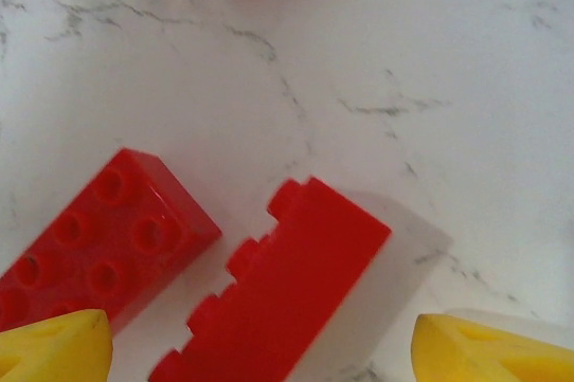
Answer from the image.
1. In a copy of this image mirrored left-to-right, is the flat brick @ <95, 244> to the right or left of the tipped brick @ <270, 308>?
Right
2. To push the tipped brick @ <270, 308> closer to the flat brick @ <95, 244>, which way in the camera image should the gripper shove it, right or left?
Left
